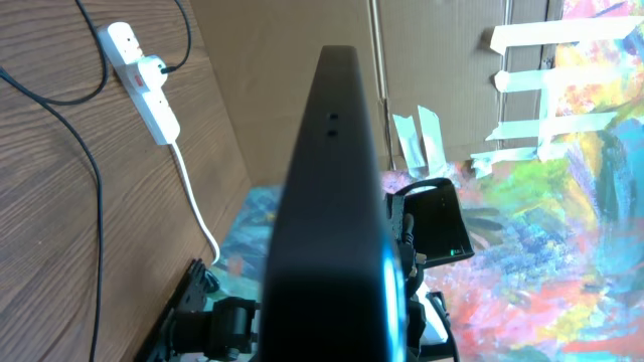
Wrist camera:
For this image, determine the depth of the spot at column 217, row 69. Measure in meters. 0.877 m
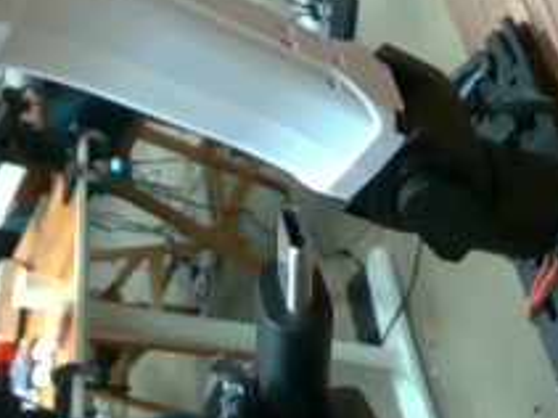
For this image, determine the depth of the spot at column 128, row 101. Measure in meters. 0.362 m
